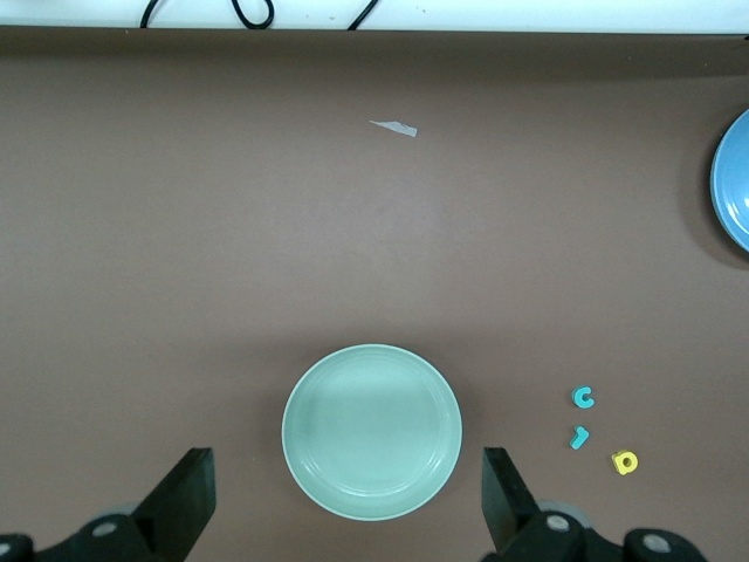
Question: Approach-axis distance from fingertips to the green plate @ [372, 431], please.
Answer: 13.5 in.

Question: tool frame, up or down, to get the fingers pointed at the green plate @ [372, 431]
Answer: Down.

